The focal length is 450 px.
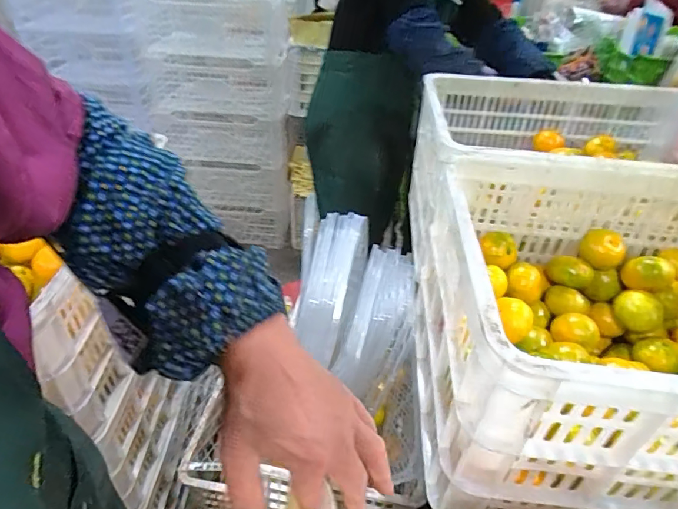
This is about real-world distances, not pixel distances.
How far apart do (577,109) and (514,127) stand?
14.0cm

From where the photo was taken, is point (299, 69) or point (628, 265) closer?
point (628, 265)

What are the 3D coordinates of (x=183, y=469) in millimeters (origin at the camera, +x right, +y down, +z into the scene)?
(-366, 506, 1063)

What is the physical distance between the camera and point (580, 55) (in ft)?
5.43

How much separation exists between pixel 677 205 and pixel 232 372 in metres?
0.75

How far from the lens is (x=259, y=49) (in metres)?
1.86

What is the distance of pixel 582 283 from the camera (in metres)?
0.72

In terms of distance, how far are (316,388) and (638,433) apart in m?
0.31

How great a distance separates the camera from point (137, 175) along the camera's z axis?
333mm

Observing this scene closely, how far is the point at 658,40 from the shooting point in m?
1.53

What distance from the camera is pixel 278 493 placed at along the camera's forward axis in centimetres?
87.3

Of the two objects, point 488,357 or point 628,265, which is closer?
point 488,357

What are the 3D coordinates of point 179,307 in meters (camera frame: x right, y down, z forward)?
(-0.105, 0.035, 0.297)

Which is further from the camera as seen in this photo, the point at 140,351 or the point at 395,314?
the point at 395,314

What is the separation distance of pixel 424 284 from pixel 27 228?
0.60m

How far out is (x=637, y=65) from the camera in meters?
1.67

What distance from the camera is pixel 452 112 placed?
108.2cm

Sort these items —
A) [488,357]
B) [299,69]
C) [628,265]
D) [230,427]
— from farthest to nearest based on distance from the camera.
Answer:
[299,69] > [628,265] > [488,357] > [230,427]

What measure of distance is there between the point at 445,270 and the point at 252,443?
0.39 meters

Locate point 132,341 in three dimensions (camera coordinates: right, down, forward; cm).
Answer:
(-14.8, 6.3, 32.2)

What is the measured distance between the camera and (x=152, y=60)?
182.5 cm

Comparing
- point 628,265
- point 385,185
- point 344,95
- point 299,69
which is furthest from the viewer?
point 299,69

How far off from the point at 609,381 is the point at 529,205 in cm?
43.4
